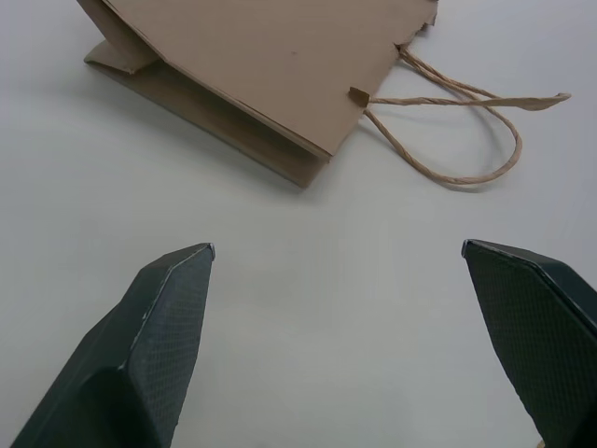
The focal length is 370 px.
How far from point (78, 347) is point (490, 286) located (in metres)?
0.088

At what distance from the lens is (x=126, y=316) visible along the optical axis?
0.062m

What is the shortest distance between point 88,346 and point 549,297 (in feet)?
0.268

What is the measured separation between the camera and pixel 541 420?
0.228ft

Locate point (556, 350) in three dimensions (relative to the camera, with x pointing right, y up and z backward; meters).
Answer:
(0.047, -0.023, -0.065)

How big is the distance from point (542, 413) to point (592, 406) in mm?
13

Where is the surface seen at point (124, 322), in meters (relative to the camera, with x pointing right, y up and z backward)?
(-0.029, -0.016, -0.061)

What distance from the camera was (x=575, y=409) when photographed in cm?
6.2

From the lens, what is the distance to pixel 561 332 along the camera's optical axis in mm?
64

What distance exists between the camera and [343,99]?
0.648ft

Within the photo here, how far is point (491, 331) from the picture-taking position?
3.44 inches

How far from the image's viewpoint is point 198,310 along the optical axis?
0.087m

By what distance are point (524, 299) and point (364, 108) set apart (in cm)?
14.8

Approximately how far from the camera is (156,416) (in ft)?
0.198

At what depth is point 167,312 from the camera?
0.220 feet

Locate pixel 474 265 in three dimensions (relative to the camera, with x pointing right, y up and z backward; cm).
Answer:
(4.6, -1.0, -9.6)

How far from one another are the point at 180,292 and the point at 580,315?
2.86 inches
